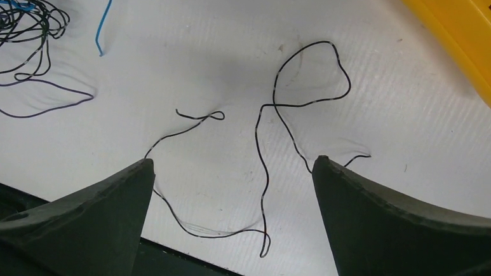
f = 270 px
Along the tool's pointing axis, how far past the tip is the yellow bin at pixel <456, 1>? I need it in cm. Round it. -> approximately 7 centimeters
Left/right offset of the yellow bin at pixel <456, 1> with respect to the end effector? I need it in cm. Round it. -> right by 13 centimeters
